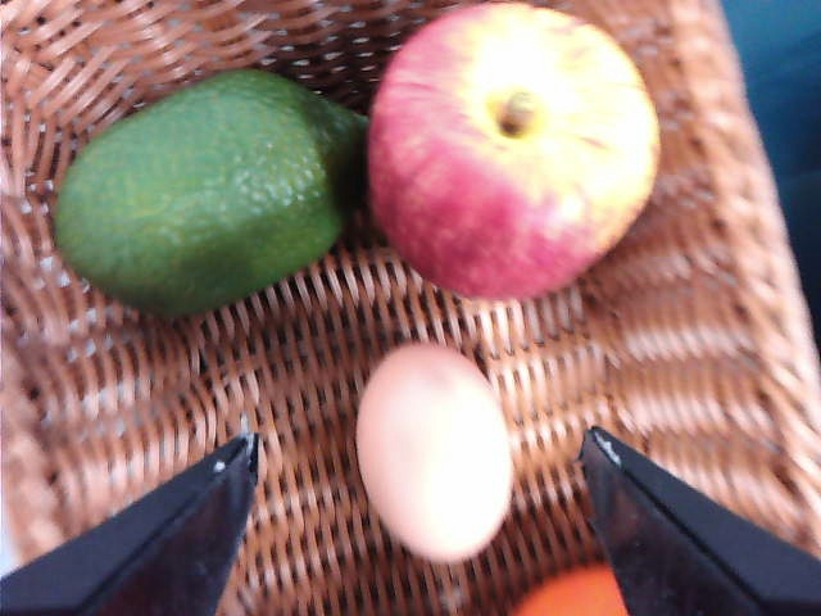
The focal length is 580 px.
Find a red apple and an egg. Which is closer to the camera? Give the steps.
Red apple: at (515, 135), depth ≈ 12.1 cm
Egg: at (431, 430), depth ≈ 15.0 cm
Comparison: 12.1 < 15.0
Answer: red apple
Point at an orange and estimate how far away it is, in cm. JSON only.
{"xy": [585, 590], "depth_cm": 16.0}
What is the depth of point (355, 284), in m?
0.191
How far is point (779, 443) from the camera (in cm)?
14.2
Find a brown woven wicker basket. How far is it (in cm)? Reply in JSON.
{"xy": [676, 347], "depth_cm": 16.4}
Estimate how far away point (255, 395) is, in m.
0.188
